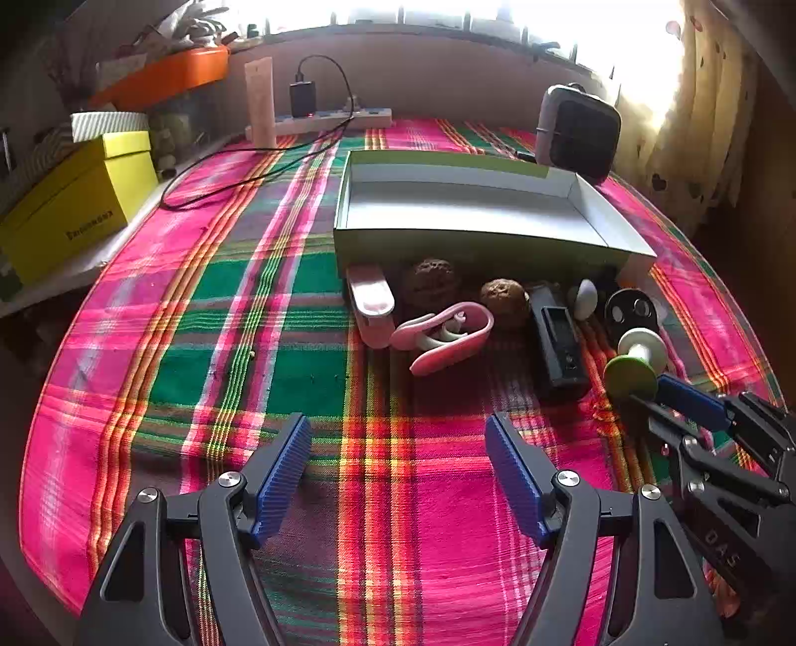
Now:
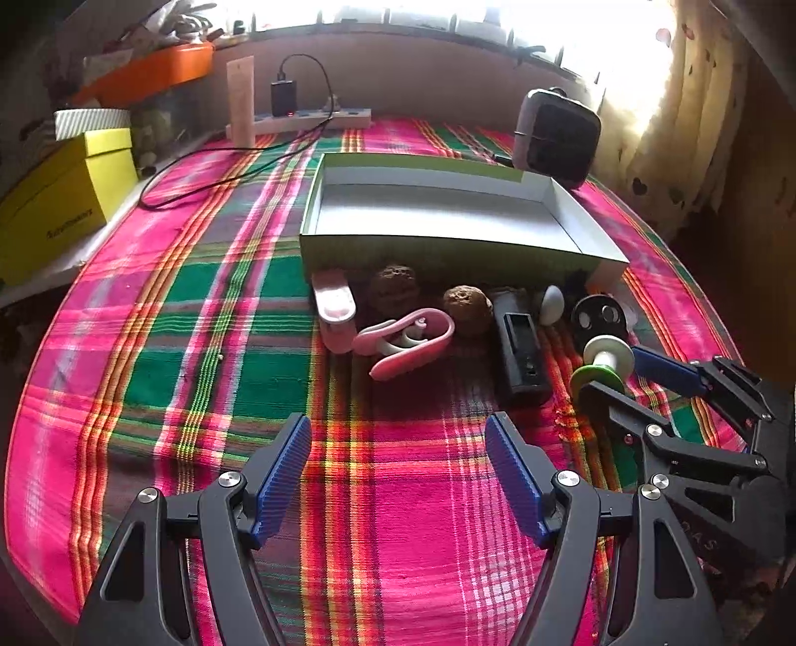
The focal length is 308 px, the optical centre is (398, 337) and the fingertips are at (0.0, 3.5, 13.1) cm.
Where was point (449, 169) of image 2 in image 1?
[475, 166]
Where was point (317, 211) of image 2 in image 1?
[346, 208]
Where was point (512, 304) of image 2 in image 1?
[548, 298]
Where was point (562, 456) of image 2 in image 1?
[599, 451]
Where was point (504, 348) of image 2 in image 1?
[543, 341]
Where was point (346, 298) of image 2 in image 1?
[383, 292]
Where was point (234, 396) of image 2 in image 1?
[267, 393]
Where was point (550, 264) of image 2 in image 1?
[582, 258]
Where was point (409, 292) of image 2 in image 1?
[447, 286]
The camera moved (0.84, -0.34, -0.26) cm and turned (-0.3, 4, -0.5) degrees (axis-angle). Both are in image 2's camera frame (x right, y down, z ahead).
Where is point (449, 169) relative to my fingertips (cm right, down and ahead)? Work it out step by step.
Same point in image 1: (475, 166)
Lens distortion: too large to triangulate
Depth by eye ≈ 26.2 cm
Right of the camera ≈ 5.0 cm
Down from the camera ≈ -16.2 cm
Offset = (right, down, depth) − fingertips = (5.0, -16.2, 26.2) − (0.0, 3.5, 13.1) = (5.0, -19.7, 13.1) cm
Between the fingers? no
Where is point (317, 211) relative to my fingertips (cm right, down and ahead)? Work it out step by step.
Same point in image 1: (346, 208)
Lens distortion: small
Corrected for the turn = (346, 208) rotated by (0.3, -4, 0.5) degrees = (325, 204)
Parallax in x = 325 − 317 = 8 px, too small to triangulate
Depth by eye ≈ 21.4 cm
Right of the camera ≈ -6.1 cm
Down from the camera ≈ -9.5 cm
Offset = (right, down, depth) − fingertips = (-6.1, -9.5, 21.4) − (0.0, 3.5, 13.1) = (-6.1, -13.0, 8.3) cm
Between the fingers? no
